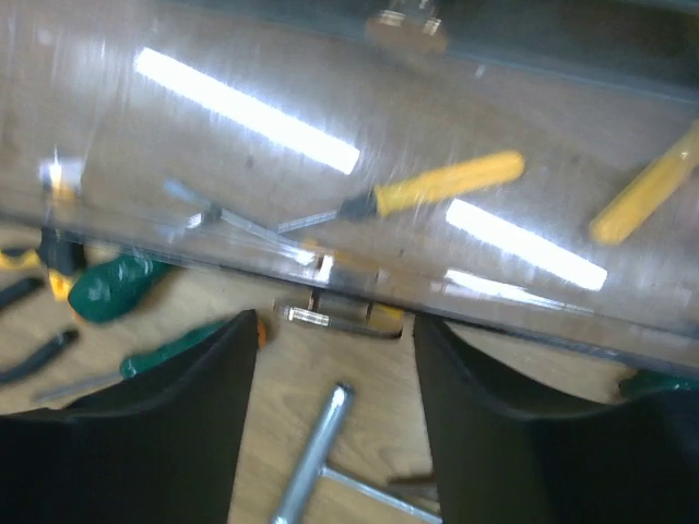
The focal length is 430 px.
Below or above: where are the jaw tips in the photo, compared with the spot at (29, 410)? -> In the photo, the jaw tips are above the spot at (29, 410).
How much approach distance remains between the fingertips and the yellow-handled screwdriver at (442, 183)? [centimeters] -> Around 10.0 centimeters to go.
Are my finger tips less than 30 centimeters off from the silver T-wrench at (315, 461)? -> Yes
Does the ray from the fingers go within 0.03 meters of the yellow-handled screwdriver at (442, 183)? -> No
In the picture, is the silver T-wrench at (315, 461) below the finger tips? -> Yes.
